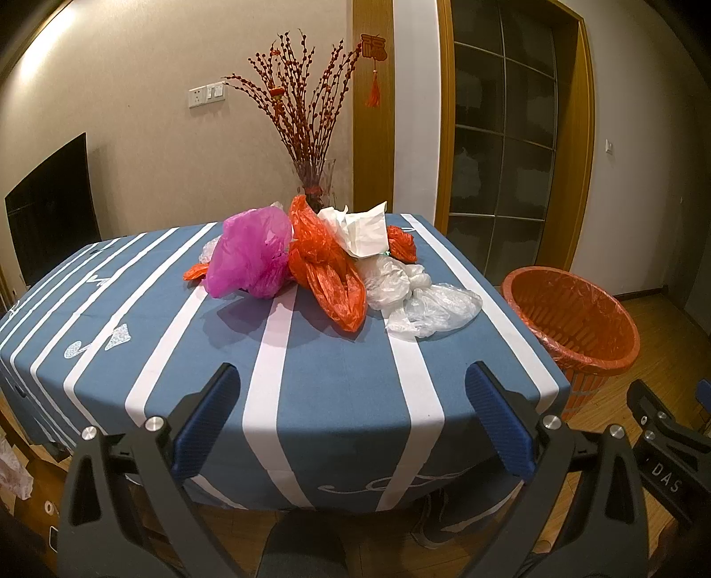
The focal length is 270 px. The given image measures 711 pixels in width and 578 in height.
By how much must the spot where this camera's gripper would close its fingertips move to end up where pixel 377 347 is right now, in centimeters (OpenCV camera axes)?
(2.4, 2.2, 13.4)

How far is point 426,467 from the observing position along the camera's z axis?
0.23 meters

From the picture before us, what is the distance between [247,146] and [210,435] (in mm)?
1112

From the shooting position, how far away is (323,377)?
0.23 metres

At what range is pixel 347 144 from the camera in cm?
95.4

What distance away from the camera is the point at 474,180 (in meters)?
1.35

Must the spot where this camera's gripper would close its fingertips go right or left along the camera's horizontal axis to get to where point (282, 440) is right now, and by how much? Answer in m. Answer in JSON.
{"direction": "left", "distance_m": 0.056}

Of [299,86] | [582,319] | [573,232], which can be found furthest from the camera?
[573,232]

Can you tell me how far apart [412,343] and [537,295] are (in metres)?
0.37

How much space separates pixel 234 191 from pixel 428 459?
3.694 ft

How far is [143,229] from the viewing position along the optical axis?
101.3 centimetres

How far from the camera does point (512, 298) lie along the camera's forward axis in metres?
0.36

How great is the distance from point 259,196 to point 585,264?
203.3cm

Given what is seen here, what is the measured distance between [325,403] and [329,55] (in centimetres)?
114.0

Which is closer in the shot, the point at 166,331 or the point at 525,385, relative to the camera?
the point at 525,385

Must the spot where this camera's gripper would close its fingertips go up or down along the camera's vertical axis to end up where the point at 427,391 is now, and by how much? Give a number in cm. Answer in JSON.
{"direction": "down", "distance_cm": 5.2}

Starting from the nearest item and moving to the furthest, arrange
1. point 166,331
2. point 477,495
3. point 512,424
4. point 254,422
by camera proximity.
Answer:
point 512,424 → point 254,422 → point 166,331 → point 477,495

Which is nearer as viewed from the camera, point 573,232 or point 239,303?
point 239,303

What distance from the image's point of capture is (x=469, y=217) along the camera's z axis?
1.46 meters

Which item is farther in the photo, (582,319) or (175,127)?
(175,127)

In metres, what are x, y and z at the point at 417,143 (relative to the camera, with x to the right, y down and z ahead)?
(0.256, -0.592, 0.971)

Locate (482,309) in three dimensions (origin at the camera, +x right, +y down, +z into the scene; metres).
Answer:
(0.164, 0.025, 0.320)

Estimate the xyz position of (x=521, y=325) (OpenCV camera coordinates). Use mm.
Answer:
(206, 43, 289)

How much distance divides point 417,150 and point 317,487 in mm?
1124

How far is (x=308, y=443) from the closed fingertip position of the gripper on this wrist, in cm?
10.9

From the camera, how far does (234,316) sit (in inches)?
11.98

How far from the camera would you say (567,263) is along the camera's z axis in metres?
1.33
